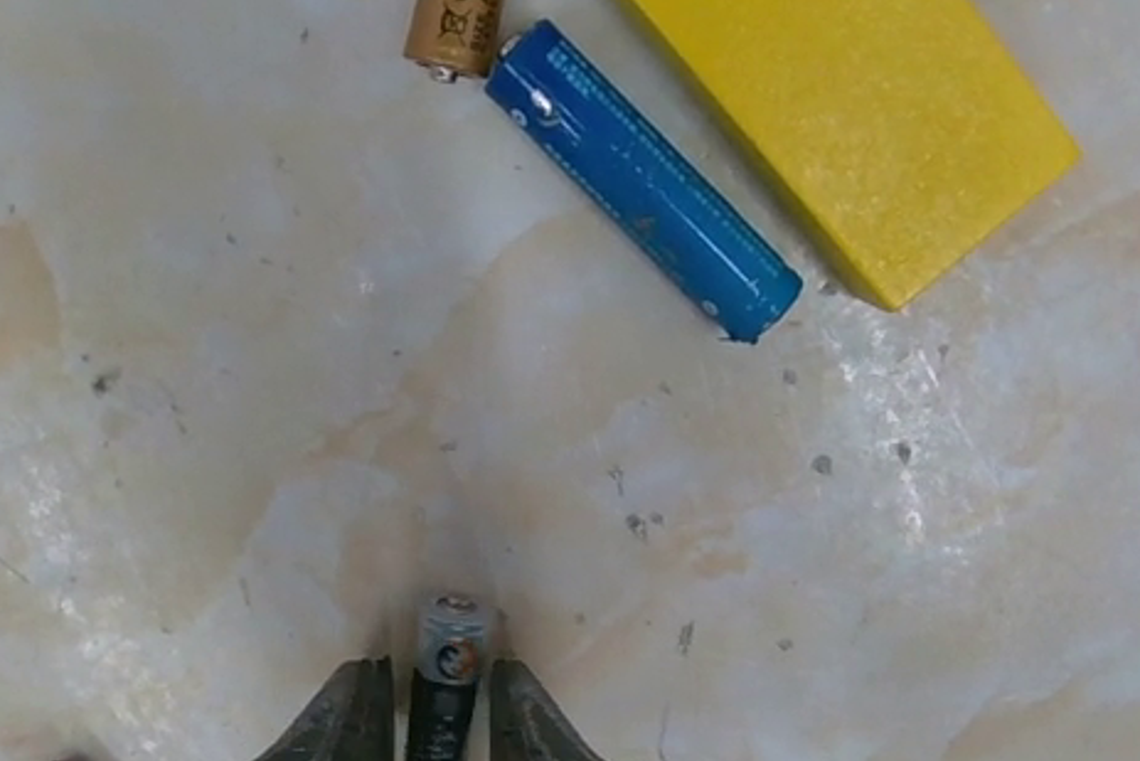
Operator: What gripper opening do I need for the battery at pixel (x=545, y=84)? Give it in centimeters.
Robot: 1.0 centimeters
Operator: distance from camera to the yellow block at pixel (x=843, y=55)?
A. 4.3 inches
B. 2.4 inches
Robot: A
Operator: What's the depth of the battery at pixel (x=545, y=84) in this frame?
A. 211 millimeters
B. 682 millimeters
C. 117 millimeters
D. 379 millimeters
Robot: C
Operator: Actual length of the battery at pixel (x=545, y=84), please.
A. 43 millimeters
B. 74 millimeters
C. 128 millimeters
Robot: A
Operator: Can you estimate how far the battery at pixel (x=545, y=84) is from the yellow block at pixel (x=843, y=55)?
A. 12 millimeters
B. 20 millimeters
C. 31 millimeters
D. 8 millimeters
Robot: C
